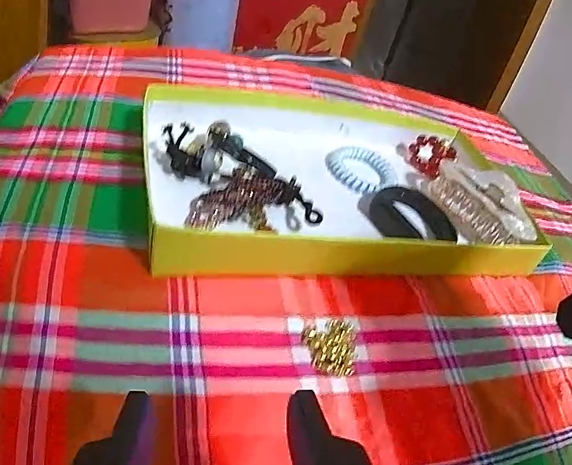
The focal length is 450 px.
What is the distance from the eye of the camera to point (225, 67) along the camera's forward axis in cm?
42.0

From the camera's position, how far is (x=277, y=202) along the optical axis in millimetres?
271

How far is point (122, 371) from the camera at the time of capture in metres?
0.173

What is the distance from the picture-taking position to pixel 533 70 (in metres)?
1.791

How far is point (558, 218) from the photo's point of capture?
0.404m

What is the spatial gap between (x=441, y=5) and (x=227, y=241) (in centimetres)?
201.2

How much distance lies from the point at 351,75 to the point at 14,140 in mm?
361

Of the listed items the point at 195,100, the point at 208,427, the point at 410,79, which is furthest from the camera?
the point at 410,79

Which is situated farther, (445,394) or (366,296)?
(366,296)

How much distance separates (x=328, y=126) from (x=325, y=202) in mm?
90

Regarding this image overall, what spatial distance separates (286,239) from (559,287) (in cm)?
24.8

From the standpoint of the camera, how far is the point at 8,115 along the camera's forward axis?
28.6 centimetres

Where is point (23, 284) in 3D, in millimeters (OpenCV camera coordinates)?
(-124, 23, 187)

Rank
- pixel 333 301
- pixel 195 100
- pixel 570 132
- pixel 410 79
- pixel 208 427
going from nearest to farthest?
pixel 208 427 < pixel 333 301 < pixel 195 100 < pixel 570 132 < pixel 410 79

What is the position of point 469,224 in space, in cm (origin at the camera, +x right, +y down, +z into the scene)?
(13.4, -0.9, 31.0)

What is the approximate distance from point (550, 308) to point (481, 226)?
0.083 m

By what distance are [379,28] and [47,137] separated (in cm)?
180.2

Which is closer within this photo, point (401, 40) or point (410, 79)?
point (401, 40)

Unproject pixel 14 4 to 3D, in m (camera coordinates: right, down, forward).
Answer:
(-0.393, -0.367, 0.533)

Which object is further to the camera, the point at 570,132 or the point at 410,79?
the point at 410,79

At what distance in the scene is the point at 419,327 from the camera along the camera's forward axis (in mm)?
239

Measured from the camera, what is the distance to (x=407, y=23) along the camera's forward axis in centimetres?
179.4

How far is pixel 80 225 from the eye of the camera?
8.82 inches
